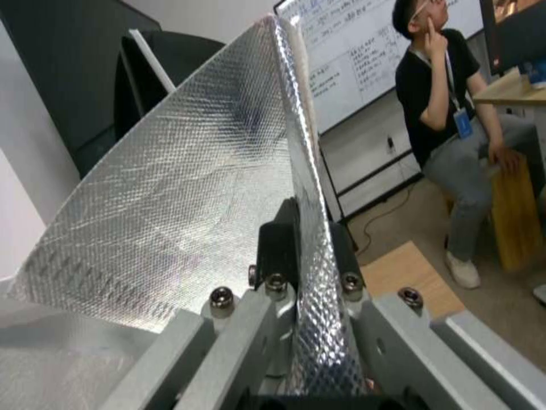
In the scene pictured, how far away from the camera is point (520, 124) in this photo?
1.38 meters

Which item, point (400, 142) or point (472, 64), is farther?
point (400, 142)

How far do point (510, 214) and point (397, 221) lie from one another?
0.98 metres

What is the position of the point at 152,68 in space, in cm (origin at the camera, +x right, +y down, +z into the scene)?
(-40.8, -34.3, 91.1)

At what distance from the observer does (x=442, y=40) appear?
1.33m

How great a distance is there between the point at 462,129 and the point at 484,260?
0.58 meters

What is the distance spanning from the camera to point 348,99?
2322 mm

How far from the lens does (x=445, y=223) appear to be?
6.615ft

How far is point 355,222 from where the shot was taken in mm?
2768

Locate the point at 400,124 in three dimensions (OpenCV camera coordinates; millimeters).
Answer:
(1188, -574, 2609)

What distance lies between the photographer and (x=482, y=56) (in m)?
2.17

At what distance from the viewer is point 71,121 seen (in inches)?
29.13

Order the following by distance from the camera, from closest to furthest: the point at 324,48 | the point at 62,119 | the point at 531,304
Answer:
the point at 62,119 < the point at 531,304 < the point at 324,48

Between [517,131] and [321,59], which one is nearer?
[517,131]

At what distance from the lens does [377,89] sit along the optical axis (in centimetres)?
230.6

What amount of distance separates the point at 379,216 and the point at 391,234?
0.37 meters

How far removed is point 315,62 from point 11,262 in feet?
6.91

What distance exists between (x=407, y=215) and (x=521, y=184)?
100.7 cm

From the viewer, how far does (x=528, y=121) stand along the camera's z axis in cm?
135.9

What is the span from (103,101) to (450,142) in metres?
1.63

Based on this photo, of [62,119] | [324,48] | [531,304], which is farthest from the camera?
[324,48]

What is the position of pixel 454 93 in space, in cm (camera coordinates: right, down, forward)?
(97.1, -45.8, 148.5)

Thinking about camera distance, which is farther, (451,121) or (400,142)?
(400,142)
